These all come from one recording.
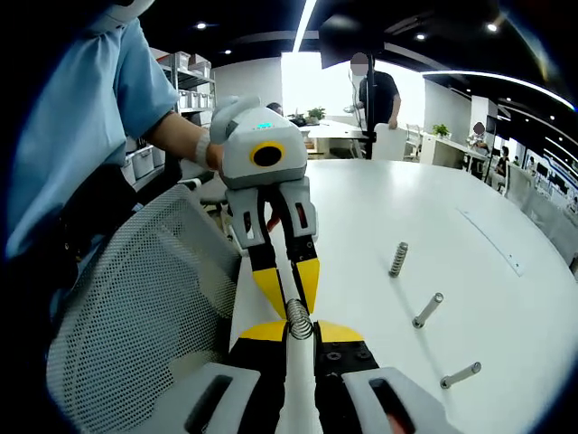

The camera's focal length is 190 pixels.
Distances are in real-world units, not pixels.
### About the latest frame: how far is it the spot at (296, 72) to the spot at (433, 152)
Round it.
roughly 3.4 metres

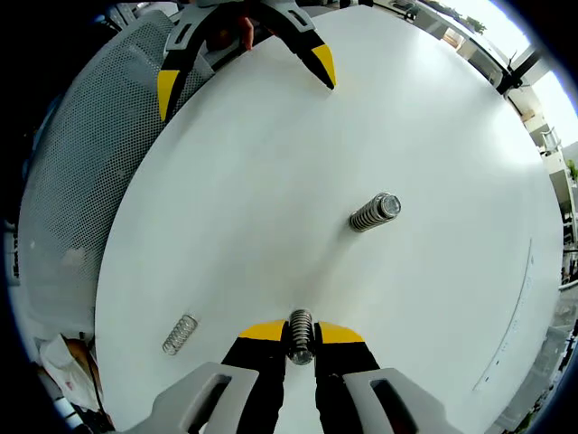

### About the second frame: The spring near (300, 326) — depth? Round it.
roughly 0.1 metres

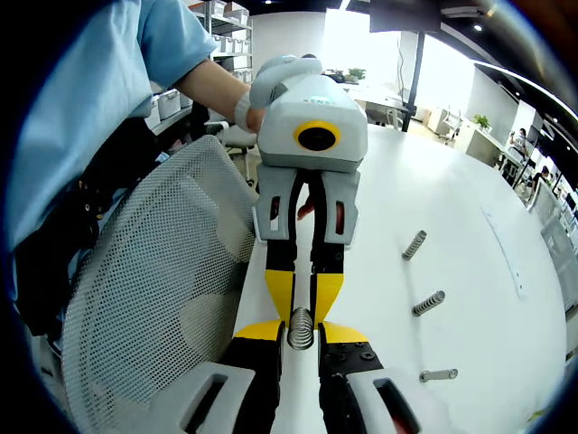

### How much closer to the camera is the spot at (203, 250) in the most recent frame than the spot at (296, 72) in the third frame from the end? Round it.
3.0 metres

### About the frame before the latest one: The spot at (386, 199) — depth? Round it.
roughly 0.1 metres

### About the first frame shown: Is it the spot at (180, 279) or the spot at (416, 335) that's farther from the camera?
the spot at (180, 279)

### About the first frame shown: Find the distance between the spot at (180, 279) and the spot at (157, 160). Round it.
roughly 1.9 metres

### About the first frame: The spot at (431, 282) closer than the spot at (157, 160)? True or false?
true

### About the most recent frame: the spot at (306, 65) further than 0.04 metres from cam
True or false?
true

